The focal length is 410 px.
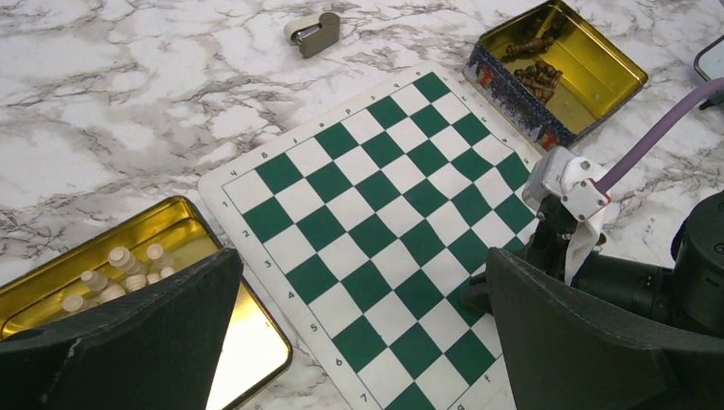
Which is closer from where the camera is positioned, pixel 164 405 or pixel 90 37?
pixel 164 405

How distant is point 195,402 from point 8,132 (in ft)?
1.45

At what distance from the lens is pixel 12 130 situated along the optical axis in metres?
0.42

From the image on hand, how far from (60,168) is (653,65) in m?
0.78

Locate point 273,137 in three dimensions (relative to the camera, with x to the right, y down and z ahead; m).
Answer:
(-0.095, -0.073, 0.453)

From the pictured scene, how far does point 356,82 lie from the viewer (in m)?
0.50

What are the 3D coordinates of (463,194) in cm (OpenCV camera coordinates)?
(11.3, -1.2, 45.3)

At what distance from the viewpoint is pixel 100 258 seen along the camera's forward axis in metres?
0.35

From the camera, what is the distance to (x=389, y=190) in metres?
0.44

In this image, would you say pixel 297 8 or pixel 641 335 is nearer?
pixel 641 335

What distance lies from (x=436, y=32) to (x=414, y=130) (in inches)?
6.81

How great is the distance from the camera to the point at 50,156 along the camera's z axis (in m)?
0.41

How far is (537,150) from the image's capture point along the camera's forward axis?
0.50 metres

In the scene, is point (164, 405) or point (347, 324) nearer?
point (164, 405)

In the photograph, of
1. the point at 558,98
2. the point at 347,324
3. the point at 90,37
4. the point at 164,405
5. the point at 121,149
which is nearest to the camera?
the point at 164,405

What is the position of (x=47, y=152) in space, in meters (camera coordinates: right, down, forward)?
(-0.304, -0.051, 0.412)

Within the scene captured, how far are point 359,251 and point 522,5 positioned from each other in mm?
476

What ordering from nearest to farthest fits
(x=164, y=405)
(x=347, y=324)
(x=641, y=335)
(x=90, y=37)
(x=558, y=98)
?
(x=641, y=335), (x=164, y=405), (x=347, y=324), (x=90, y=37), (x=558, y=98)

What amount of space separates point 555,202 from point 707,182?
0.44 meters

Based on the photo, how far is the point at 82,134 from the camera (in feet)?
1.40

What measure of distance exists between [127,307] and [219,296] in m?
0.04

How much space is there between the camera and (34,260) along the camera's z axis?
368 mm

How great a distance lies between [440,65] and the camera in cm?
53.5
